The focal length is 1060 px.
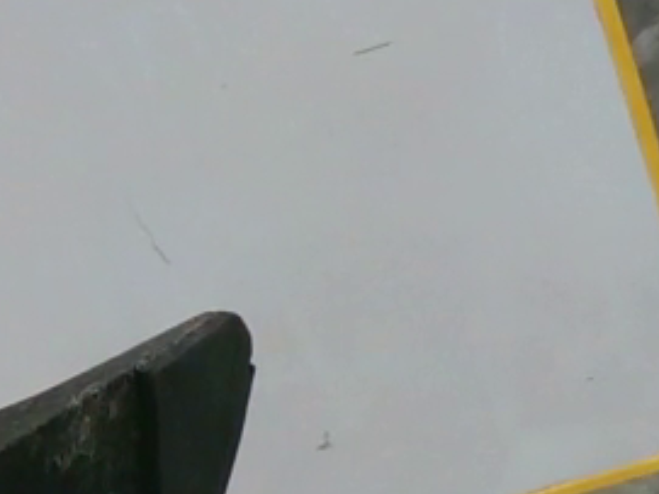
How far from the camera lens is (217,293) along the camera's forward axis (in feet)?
1.15

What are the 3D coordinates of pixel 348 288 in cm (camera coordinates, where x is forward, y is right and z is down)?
(34.7, 0.8, 1.3)

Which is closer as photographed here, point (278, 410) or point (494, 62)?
point (494, 62)

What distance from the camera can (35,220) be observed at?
34.4 centimetres

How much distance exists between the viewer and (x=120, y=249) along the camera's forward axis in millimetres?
346

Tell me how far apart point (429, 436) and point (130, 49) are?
0.16 metres

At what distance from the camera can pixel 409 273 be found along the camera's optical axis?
1.128 feet

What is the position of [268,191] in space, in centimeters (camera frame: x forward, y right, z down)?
(33.7, -1.7, -1.7)

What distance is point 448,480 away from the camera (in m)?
0.37

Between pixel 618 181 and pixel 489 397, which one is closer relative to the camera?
pixel 618 181

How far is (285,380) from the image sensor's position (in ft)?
1.18

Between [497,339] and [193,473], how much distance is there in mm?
222

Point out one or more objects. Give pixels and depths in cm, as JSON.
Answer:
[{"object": "whiteboard", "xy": [103, 47], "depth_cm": 32.4}]

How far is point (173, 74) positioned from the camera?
0.33 meters

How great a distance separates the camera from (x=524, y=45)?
302 millimetres

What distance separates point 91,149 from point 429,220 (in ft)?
0.33

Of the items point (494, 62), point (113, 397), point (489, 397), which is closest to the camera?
point (113, 397)

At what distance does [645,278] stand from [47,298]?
7.28 inches
